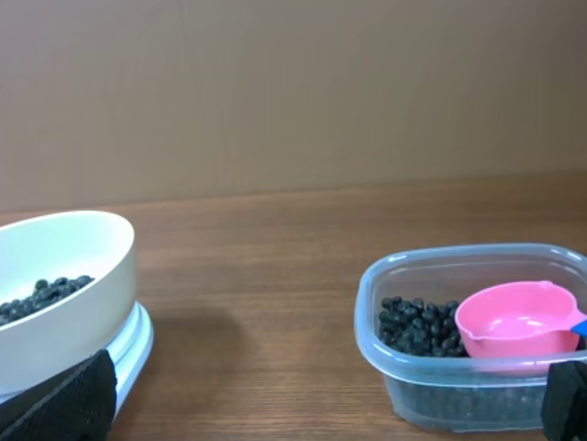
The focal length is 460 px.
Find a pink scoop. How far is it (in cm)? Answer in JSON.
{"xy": [520, 319], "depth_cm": 29.4}
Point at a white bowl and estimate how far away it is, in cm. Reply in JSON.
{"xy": [11, 299], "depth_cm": 37.7}
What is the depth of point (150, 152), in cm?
62.9
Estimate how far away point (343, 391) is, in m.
0.320
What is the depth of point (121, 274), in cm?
31.2
